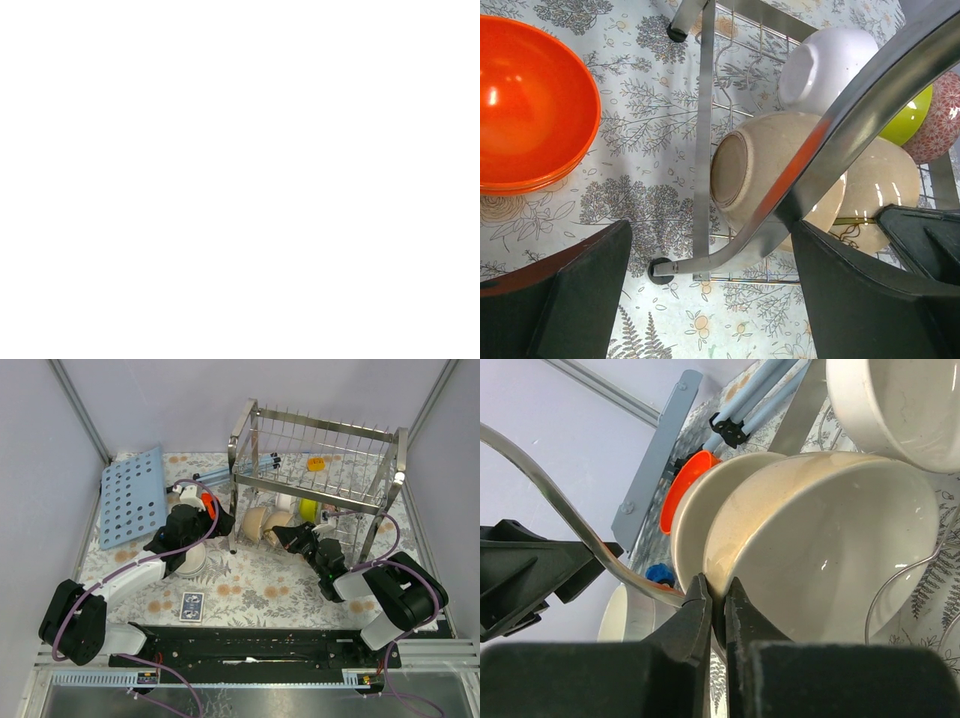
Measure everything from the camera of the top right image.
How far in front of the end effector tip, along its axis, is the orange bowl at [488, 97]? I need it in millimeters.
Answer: 94
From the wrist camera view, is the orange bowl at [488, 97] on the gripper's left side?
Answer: Yes.
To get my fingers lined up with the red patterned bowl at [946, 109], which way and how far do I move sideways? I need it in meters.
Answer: 0.234 to the right
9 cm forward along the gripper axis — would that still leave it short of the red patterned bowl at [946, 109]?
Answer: Yes.
